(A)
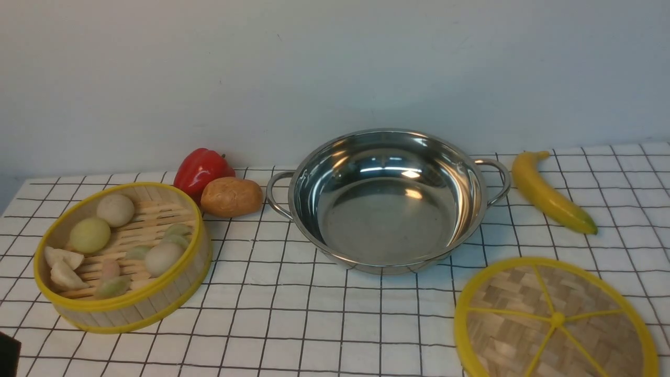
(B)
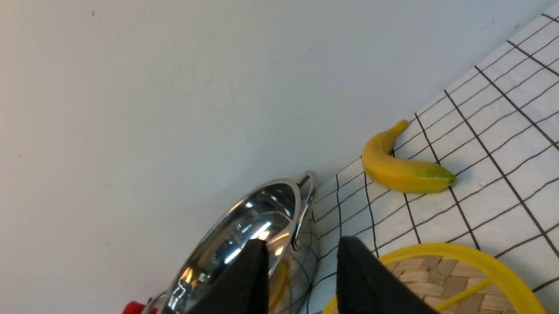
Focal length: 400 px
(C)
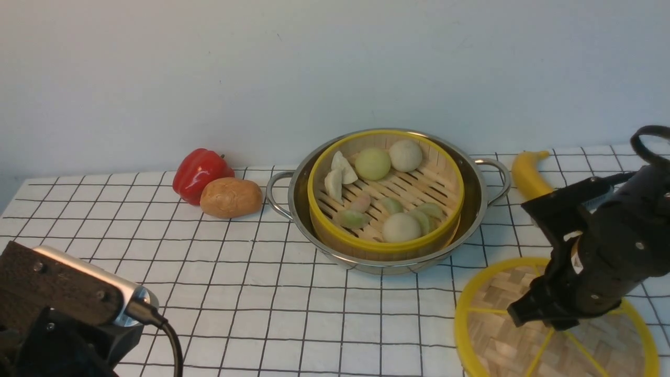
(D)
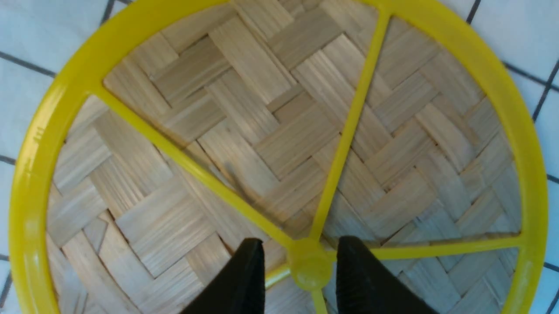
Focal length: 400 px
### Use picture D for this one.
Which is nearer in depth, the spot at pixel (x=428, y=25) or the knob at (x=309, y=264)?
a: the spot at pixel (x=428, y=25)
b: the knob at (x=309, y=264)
b

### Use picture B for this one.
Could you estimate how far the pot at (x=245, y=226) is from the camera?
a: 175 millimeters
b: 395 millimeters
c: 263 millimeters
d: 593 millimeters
d

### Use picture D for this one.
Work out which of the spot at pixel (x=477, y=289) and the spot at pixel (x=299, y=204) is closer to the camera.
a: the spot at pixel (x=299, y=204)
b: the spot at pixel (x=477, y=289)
a

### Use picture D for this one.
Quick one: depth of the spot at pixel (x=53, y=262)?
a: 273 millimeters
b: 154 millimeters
b

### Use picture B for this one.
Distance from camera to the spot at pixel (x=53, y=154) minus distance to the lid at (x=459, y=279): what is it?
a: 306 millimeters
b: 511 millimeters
a

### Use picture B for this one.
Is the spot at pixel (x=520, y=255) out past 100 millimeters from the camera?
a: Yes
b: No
a

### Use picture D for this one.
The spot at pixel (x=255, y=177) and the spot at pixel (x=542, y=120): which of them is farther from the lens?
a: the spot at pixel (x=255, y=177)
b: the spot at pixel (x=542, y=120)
b

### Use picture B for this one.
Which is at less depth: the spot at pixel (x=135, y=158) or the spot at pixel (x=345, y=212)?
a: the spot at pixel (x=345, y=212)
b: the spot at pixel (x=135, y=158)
a

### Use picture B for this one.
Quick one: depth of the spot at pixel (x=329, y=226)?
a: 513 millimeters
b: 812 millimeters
a

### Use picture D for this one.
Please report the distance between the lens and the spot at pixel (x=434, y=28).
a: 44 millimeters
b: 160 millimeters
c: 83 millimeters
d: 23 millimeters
b

